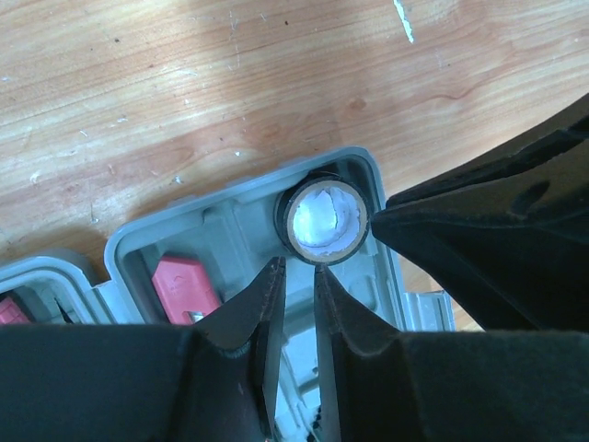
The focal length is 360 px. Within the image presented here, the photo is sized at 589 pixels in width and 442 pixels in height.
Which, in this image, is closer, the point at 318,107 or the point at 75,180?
the point at 75,180

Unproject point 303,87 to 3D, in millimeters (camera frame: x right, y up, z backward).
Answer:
(1, 64, -168)

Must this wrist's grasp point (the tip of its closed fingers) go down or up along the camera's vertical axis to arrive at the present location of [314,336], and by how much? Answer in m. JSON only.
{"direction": "down", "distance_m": 0.040}

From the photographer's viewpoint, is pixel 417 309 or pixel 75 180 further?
pixel 417 309

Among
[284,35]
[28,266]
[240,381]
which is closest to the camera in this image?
[240,381]

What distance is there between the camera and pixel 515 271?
0.312 ft

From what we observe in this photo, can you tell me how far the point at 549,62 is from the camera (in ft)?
0.673

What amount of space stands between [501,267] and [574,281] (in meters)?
0.018

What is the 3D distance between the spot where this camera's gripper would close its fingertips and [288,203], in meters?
0.029

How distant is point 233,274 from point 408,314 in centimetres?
9.7

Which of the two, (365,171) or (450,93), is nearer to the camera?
(365,171)

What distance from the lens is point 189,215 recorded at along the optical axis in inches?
5.73

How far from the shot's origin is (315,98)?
0.171m

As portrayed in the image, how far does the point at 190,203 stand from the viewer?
0.143 metres

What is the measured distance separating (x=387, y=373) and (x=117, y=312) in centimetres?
14.1

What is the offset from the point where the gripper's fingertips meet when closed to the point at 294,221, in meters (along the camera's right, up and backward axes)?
(-0.002, 0.020, -0.016)

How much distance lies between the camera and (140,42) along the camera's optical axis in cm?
14.4

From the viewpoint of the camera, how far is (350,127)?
18.0cm

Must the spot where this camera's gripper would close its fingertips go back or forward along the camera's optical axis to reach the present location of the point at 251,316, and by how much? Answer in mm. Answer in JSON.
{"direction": "back", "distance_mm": 62}

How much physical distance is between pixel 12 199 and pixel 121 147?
47 millimetres

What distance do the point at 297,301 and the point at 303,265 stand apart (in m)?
0.019

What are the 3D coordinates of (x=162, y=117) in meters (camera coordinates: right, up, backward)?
(-0.059, 0.046, -0.154)

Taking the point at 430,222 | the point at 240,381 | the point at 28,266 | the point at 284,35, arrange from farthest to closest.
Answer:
the point at 284,35 > the point at 28,266 > the point at 430,222 > the point at 240,381

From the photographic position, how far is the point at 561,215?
0.063 m

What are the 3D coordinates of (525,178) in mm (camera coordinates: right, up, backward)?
(50, 10, -80)

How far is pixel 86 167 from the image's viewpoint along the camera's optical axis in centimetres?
15.0
